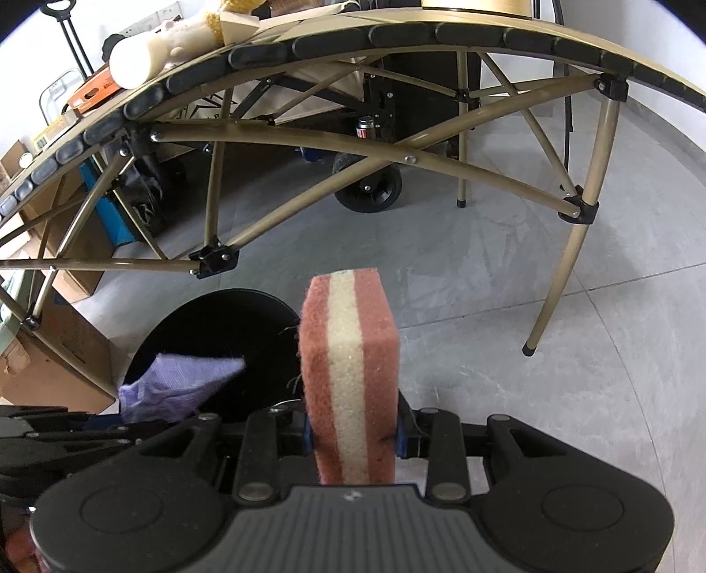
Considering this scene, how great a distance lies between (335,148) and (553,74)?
1.486 m

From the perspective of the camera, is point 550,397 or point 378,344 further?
point 550,397

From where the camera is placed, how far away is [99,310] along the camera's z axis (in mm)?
792

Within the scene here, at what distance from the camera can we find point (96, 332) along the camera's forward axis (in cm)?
66.0

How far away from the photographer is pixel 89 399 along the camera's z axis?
54.2cm

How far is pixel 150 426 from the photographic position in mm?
173

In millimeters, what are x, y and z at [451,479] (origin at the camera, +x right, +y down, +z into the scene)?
(20, 34, 60)

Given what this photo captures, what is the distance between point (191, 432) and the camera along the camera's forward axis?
7.9 cm

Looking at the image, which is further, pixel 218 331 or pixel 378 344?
pixel 218 331

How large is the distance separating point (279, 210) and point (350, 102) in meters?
0.506

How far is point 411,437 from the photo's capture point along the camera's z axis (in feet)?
0.305

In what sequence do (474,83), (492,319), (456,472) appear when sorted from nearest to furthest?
(456,472), (492,319), (474,83)

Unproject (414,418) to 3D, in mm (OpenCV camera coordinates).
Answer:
(20, 33, 103)

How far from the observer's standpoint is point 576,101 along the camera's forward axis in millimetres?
1248

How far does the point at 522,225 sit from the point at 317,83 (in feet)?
1.901

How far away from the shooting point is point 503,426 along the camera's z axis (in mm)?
84

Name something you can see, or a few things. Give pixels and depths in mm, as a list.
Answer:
- pouch (176, 388): 216 mm
- cream core (348, 366): 93 mm
- bin (220, 317): 357 mm

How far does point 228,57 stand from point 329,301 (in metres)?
0.118
